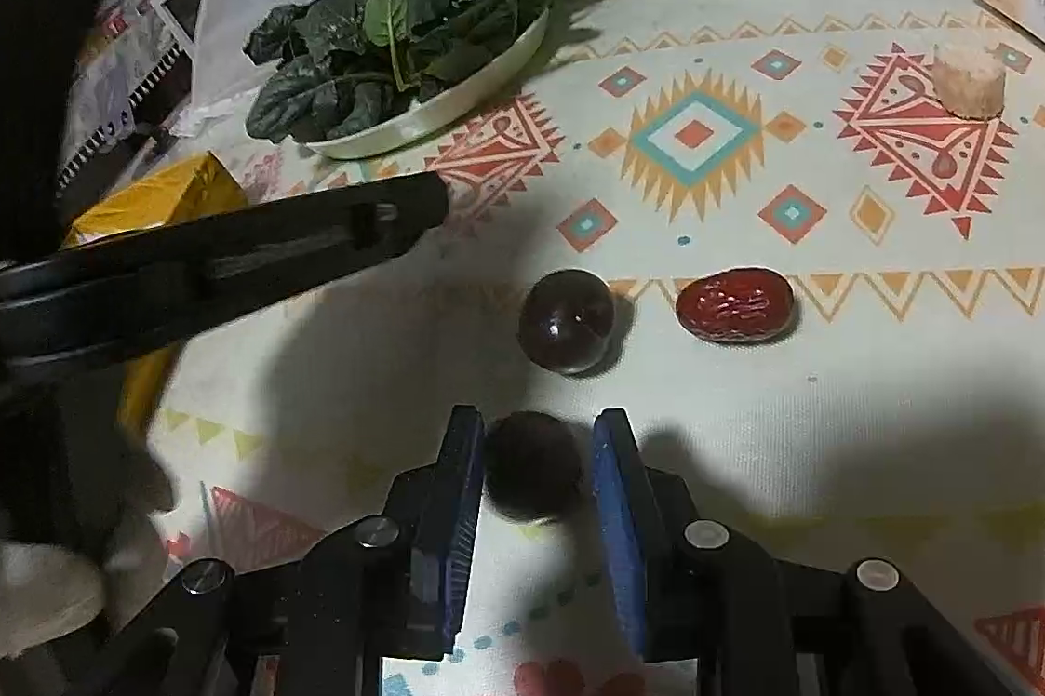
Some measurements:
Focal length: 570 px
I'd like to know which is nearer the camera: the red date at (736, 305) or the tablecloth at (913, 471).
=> The tablecloth.
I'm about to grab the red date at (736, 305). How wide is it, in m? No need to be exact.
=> I'd estimate 0.02 meters.
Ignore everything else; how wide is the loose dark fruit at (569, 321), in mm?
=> I'd estimate 25 millimeters.
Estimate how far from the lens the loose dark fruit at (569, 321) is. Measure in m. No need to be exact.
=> Roughly 0.15 meters.
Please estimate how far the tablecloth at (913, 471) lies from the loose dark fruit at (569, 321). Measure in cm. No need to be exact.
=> They're about 10 centimeters apart.
